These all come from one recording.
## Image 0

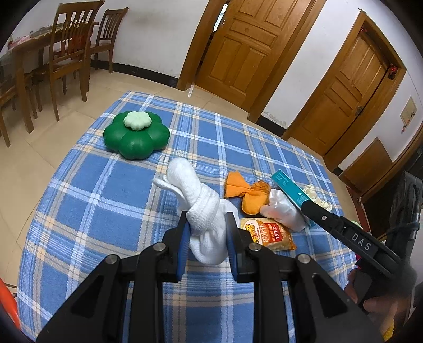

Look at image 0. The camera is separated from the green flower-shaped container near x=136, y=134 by seven inches.
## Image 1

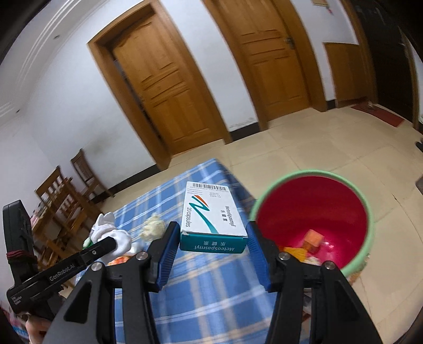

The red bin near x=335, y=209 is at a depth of twelve inches.
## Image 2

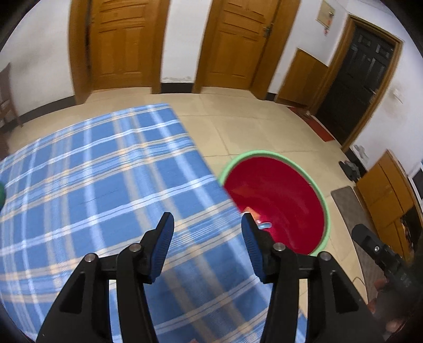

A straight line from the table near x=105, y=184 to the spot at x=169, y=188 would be four inches long.
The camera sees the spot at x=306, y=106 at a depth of eighty-five inches.
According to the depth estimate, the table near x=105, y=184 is eight inches from the camera.
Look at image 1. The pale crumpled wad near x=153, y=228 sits twelve inches from the camera.
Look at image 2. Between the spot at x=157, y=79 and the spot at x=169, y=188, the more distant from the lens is the spot at x=157, y=79.
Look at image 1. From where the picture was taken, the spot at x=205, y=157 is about seventy-two inches away.
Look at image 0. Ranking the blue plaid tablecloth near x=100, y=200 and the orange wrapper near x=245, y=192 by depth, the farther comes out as the orange wrapper.
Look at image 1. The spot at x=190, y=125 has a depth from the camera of seventy-eight inches.
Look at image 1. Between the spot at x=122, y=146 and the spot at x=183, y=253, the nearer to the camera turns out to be the spot at x=183, y=253.
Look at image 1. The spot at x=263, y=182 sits forty-five inches from the camera.
